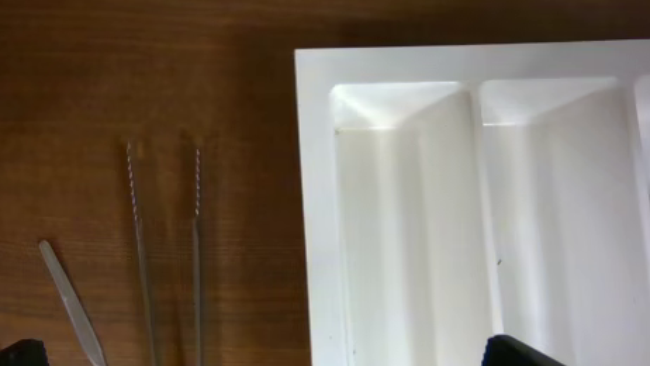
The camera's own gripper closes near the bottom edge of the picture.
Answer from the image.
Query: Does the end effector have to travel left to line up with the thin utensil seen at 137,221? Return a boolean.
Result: True
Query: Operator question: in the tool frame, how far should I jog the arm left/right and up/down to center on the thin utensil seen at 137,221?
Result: 0.078 m left, 0.058 m down.
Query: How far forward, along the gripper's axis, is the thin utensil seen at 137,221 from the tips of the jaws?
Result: About 0.168 m.
